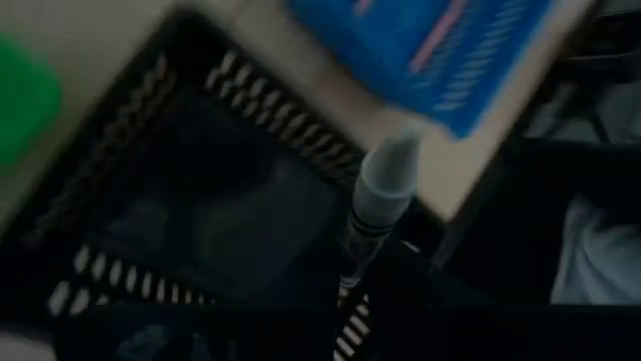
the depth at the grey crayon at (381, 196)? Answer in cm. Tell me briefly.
About 6 cm.
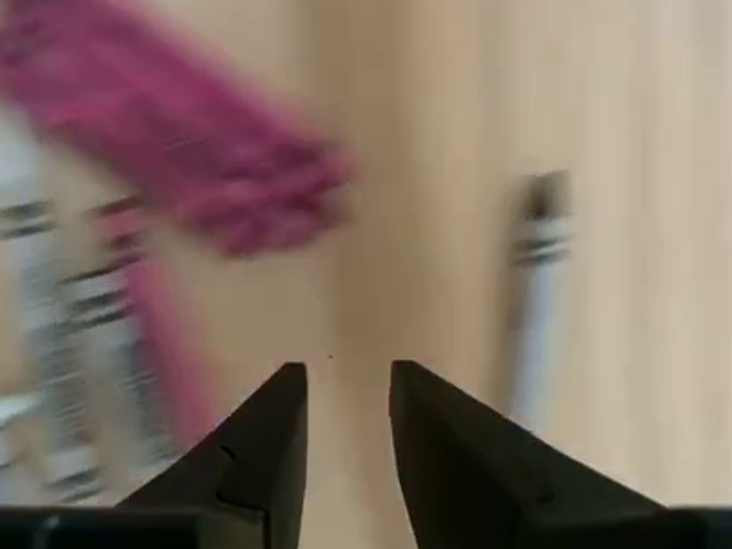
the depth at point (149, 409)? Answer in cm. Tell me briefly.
About 13 cm.
